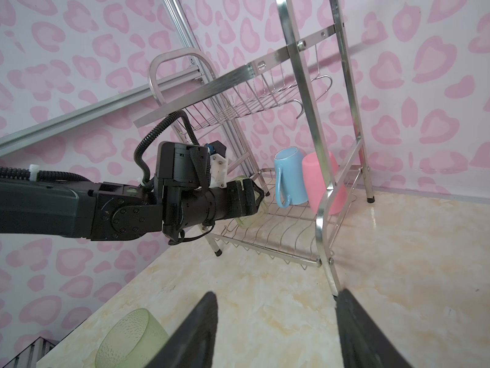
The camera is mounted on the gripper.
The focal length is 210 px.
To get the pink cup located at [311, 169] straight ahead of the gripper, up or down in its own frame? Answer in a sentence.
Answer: To aim directly at the pink cup located at [311, 169], the end effector must shift, in its own frame, down.
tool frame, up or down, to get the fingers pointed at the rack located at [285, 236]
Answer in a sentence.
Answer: In the tool frame, the vertical direction toward the rack located at [285, 236] is down.
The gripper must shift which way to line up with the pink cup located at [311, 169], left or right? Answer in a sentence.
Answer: From the hand's current position, the pink cup located at [311, 169] is to the right.
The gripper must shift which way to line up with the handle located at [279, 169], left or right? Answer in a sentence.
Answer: From the hand's current position, the handle located at [279, 169] is to the right.
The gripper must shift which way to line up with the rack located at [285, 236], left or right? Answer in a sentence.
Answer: From the hand's current position, the rack located at [285, 236] is to the right.
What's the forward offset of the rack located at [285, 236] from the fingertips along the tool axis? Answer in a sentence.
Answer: The rack located at [285, 236] lies ahead of the gripper tips, along the gripper axis, by 12.5 in.
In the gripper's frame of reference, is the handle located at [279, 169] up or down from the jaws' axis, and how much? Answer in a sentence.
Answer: The up/down offset of the handle located at [279, 169] from the tool axis, in gripper coordinates, is 3.3 in down.
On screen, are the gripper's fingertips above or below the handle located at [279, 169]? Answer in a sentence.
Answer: The gripper's fingertips appear below the handle located at [279, 169] in the image.
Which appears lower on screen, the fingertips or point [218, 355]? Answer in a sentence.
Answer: Point [218, 355] is lower in the image.
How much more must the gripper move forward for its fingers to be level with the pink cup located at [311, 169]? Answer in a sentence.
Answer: Measured along the approach axis, the fingertips are short of the pink cup located at [311, 169] by 11.4 in.
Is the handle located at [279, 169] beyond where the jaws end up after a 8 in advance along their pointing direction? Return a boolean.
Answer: True
